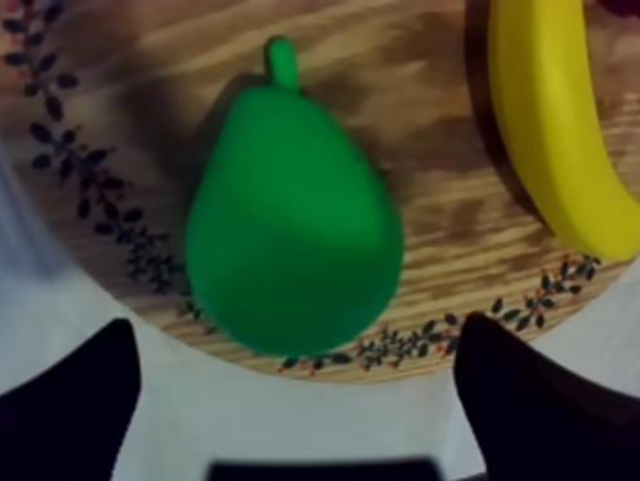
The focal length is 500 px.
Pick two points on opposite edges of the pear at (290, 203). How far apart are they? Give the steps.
Real size ~ 6.9 cm
Opposite edges: (188, 271), (364, 155)
Size in pixels = sqrt((364 - 188)**2 + (271 - 155)**2) = 211 px
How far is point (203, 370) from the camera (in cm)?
23.6
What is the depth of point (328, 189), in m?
0.148
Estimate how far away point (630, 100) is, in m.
0.173
